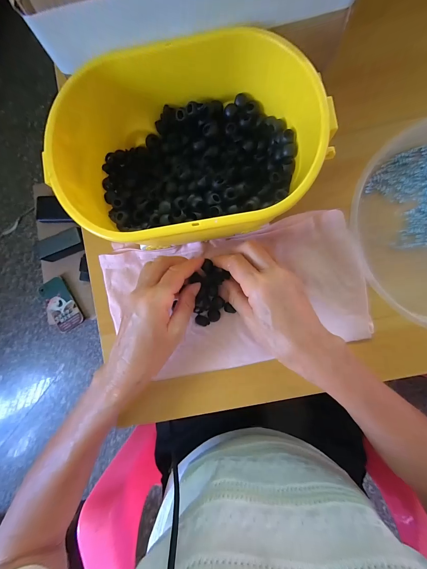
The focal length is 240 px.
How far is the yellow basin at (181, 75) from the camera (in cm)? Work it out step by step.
Edges: (43, 138), (333, 136)
True span ≈ 29.1 cm
Span in pixels = √((333 - 43)² + (138 - 136)²) = 290 px
Distance = focal length · true span / span in pixels = 240 · 29.1 / 290 = 24.1 cm
